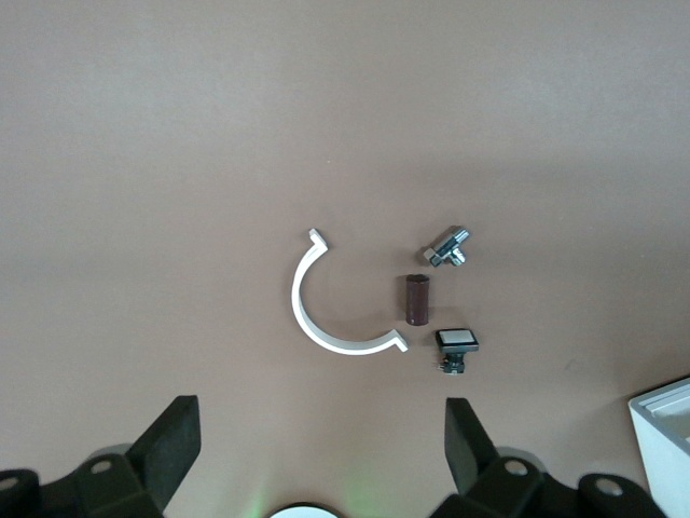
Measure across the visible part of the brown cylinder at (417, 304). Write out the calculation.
True size ≈ 6.5 cm
Opposite edges: (417, 274), (417, 325)
Size in the image = 325 - 274 = 51 px
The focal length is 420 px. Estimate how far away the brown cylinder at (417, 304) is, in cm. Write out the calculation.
Distance from the camera = focal length * true size / size in the image = 420 * 6.5 / 51 = 53.5 cm
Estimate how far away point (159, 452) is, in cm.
11.9
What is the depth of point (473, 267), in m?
0.540
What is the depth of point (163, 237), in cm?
51.3
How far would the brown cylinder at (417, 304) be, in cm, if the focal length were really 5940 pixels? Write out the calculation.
Distance from the camera = focal length * true size / size in the image = 5940 * 6.5 / 51 = 757.1 cm
